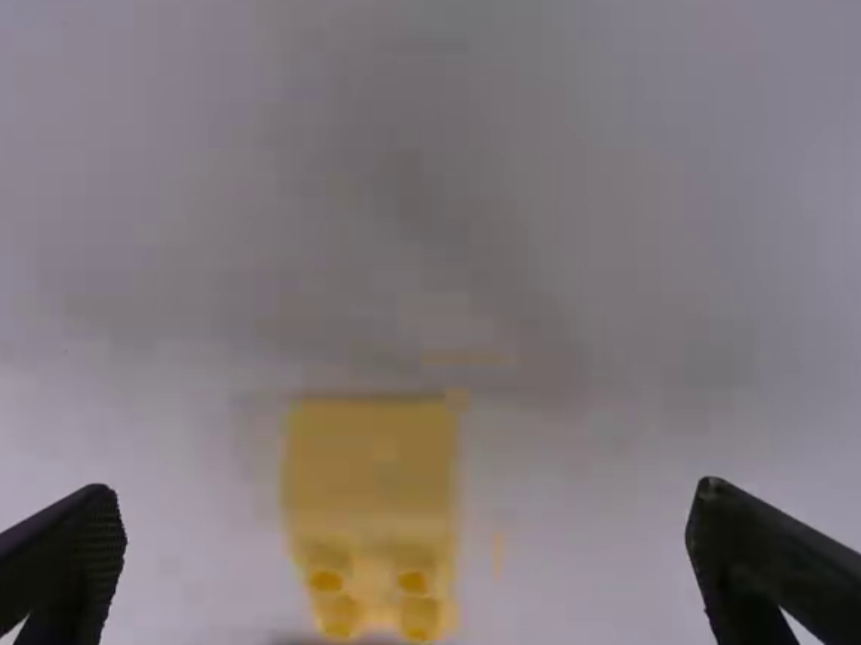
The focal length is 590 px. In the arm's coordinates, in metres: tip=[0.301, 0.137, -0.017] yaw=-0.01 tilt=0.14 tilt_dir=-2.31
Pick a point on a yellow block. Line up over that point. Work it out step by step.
Yellow block: at (399, 540)
Going straight down, the gripper lands at: (414, 418)
Offset right in the picture ~ -0.002 m
Offset up in the picture ~ -0.017 m
Picture right, in the arm's axes = (cos(yaw), sin(yaw)) = (cos(-0.01), sin(-0.01)) = (1.000, -0.010)
Picture up, in the arm's axes = (-sin(yaw), cos(yaw)) = (0.010, 1.000)
Move = offset right * picture right + offset up * picture up = -0.002 * (1.000, -0.010) + (-0.017) * (0.010, 1.000) = (-0.002, -0.017) m
New position = tip + move = (0.301, 0.137) + (-0.002, -0.017) = (0.299, 0.120) m
Distance to move = sqrt((-0.002)**2 + (-0.017)**2) = 0.017 m
Lined up already (within 0.02 m)? 0.017 < 0.02, so yes
